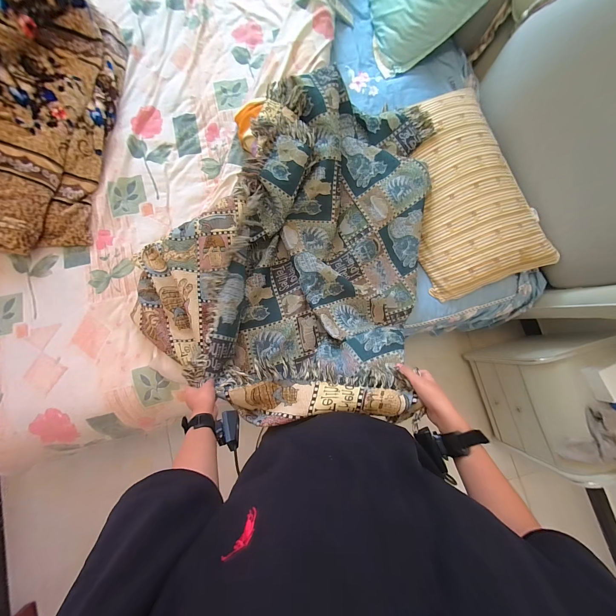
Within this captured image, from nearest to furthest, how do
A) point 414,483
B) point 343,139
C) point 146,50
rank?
point 414,483 < point 343,139 < point 146,50

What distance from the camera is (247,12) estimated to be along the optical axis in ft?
3.212

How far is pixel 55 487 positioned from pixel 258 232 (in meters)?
1.369

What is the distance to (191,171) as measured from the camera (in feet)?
2.931

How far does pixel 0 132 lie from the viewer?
2.542 ft

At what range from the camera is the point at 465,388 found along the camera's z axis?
1357 mm

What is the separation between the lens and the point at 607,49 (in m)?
0.630

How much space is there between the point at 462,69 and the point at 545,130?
1.309ft

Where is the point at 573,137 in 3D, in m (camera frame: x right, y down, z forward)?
(0.746, -0.479, 0.750)

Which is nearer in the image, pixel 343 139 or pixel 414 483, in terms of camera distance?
pixel 414 483

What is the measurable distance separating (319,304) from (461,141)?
0.695 m

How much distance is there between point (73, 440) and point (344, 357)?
876 mm

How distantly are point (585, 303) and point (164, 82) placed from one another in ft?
5.108

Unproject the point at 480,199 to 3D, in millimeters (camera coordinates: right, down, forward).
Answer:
(532, -336, 824)

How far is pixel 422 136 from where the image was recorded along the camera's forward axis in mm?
860

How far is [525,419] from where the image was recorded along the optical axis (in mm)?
1017

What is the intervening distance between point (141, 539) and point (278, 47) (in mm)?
1245

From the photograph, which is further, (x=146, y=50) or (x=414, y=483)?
(x=146, y=50)

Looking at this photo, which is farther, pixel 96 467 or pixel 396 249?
pixel 96 467

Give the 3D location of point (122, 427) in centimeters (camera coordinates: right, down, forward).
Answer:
(-56.6, 36.2, 81.3)

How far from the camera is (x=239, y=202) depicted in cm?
75.0

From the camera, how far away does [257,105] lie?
2.652ft

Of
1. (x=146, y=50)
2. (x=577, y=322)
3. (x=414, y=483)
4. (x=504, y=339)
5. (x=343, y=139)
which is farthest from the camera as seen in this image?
(x=504, y=339)
